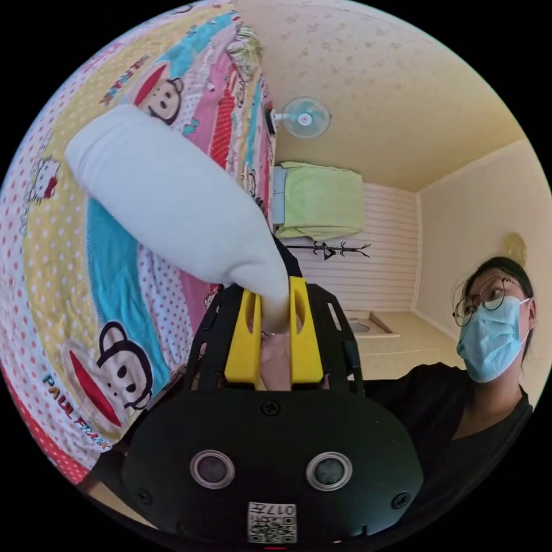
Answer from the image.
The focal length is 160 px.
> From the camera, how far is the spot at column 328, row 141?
123.1 centimetres.
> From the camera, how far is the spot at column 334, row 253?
212.7 centimetres.
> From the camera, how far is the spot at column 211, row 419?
4.1 centimetres.
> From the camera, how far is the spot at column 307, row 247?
214.3 centimetres.
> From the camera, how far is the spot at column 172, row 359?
27.0 centimetres.
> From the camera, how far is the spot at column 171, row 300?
28.2 centimetres.
